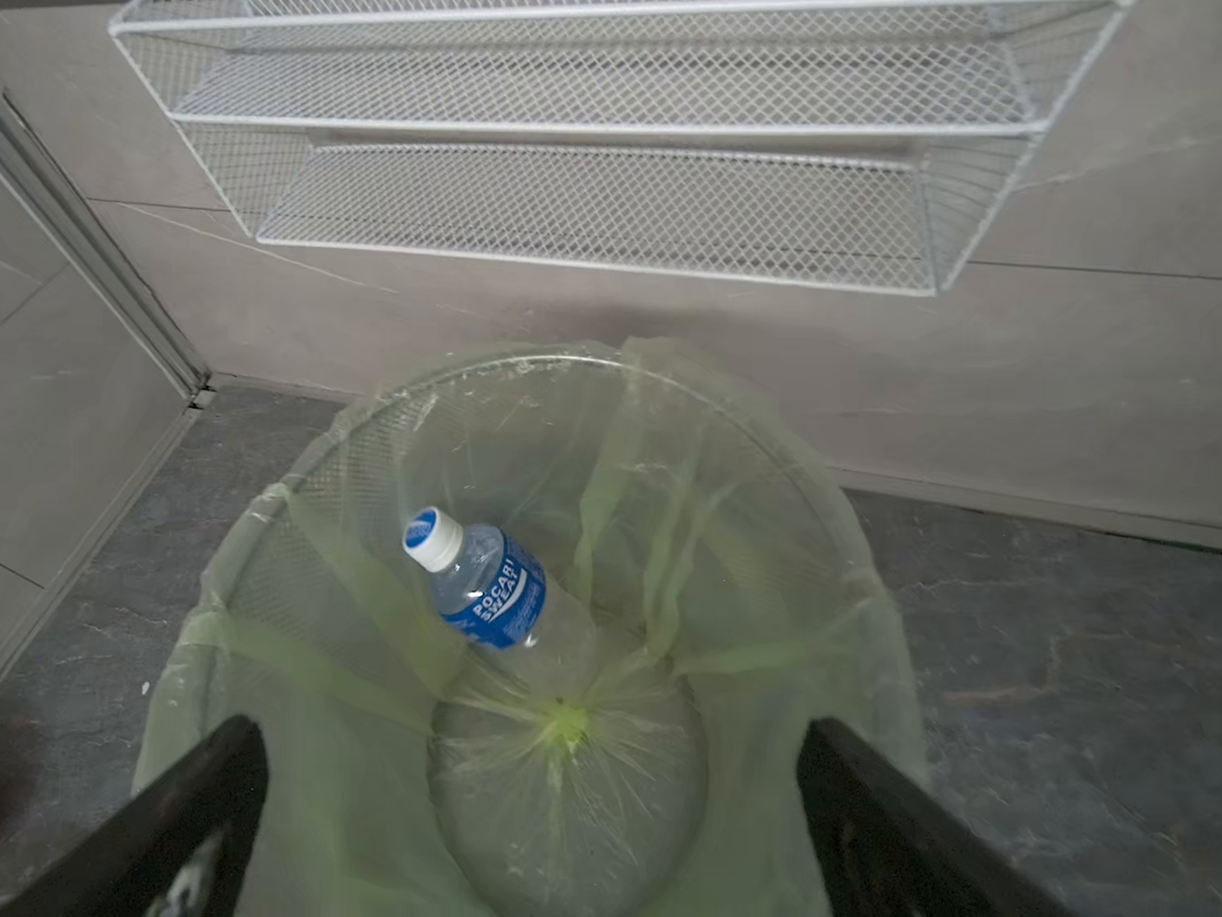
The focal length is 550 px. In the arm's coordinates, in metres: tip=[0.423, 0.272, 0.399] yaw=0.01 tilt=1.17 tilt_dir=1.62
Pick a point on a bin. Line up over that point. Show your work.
Bin: at (788, 462)
Where the gripper would land: (592, 883)
Offset right in the picture ≈ 0.097 m
Offset up in the picture ≈ 0.122 m
Picture right, in the arm's axes = (cos(yaw), sin(yaw)) = (cos(0.01), sin(0.01)) = (1.000, 0.010)
Picture up, in the arm's axes = (-sin(yaw), cos(yaw)) = (-0.010, 1.000)
Move = offset right * picture right + offset up * picture up = 0.097 * (1.000, 0.010) + 0.122 * (-0.010, 1.000) = (0.096, 0.123) m
New position = tip + move = (0.423, 0.272) + (0.096, 0.123) = (0.519, 0.395) m
Length of the move = sqrt(0.096^2 + 0.123^2) = 0.156 m
Lined up to begin with (within 0.02 m)? 0.156 >= 0.02, so no
